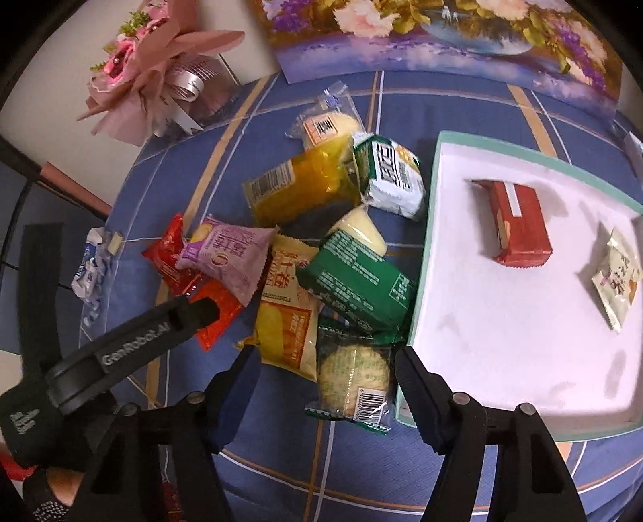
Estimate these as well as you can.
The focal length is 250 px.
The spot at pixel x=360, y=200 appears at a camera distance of 17.3 cm.
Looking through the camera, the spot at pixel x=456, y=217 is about 17.2 cm away.
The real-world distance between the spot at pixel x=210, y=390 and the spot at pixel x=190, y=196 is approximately 30.6 cm.
